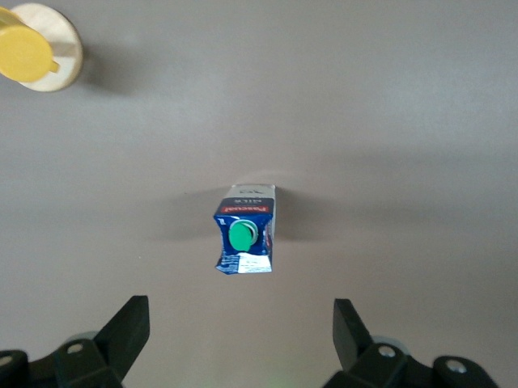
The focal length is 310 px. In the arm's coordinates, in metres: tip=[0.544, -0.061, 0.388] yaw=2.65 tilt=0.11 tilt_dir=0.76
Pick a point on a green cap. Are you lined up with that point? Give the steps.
Green cap: pixel (244, 230)
Going straight down, the gripper lands at: (258, 216)
Error right in the picture ≈ -0.016 m
Error up in the picture ≈ -0.012 m
Picture right, in the arm's axes = (cos(yaw), sin(yaw)) = (cos(2.65), sin(2.65)) = (-0.882, 0.472)
Picture up, in the arm's axes = (-sin(yaw), cos(yaw)) = (-0.472, -0.882)
Move = error right * picture right + error up * picture up = -0.016 * (-0.882, 0.472) + (-0.012) * (-0.472, -0.882) = (0.020, 0.003) m
New position = tip + move = (0.544, -0.061) + (0.020, 0.003) = (0.564, -0.058) m
Distance to move = sqrt(0.020^2 + 0.003^2) = 0.02022 m
Lined up (within 0.02 m)? 0.02022 >= 0.02, so no
